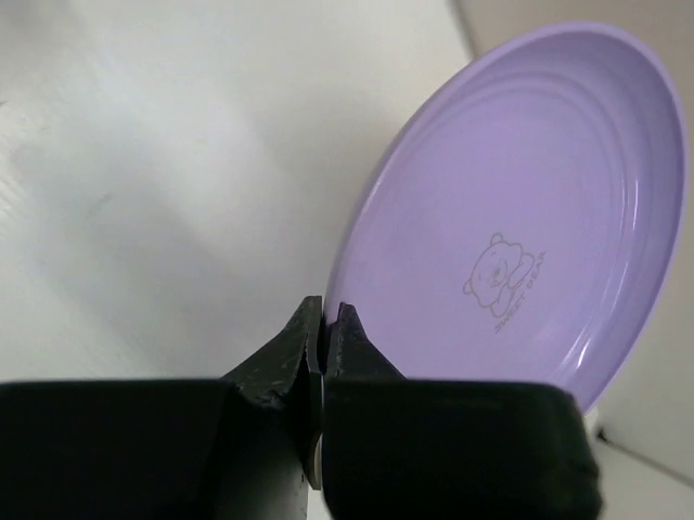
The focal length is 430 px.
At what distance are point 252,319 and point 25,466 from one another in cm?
27.3

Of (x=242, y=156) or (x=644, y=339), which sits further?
(x=644, y=339)

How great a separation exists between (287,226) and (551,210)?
17.3cm

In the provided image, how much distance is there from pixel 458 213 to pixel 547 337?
0.102 meters

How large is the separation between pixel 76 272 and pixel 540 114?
0.243 metres

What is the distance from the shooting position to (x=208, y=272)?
0.276 metres

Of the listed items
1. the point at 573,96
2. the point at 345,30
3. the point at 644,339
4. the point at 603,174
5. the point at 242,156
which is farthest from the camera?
the point at 644,339

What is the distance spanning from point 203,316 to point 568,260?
21.8 centimetres

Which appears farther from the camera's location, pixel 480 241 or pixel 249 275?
pixel 249 275

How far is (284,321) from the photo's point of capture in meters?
0.314

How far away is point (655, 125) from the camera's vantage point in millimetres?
183

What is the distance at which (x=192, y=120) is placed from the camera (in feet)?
0.830

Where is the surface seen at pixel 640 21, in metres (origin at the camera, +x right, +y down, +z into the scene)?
(0.195, -0.162, 0.281)

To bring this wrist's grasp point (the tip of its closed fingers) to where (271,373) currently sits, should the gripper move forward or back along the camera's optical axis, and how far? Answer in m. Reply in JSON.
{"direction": "back", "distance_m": 0.066}

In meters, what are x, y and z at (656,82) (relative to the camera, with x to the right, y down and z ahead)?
(0.123, -0.072, 0.168)

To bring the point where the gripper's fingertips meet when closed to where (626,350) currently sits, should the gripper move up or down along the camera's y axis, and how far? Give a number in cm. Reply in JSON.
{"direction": "down", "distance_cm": 3.0}

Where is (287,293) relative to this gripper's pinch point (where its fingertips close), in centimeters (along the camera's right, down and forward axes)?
(-3.7, 0.4, 16.1)

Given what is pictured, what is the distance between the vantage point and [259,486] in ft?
0.188

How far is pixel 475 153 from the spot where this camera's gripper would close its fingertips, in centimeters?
7.8

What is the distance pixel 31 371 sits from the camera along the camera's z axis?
0.755ft

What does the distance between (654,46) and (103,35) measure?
34.3cm

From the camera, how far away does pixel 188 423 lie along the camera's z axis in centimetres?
3.3

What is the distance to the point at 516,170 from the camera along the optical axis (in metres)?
0.169

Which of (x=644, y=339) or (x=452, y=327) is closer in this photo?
(x=452, y=327)

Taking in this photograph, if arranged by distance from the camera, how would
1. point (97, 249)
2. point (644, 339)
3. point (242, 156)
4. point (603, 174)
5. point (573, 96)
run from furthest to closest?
point (644, 339), point (242, 156), point (97, 249), point (603, 174), point (573, 96)

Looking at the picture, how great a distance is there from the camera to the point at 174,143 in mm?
250

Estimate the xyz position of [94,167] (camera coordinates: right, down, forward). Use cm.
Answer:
(-13.8, -5.3, 23.0)
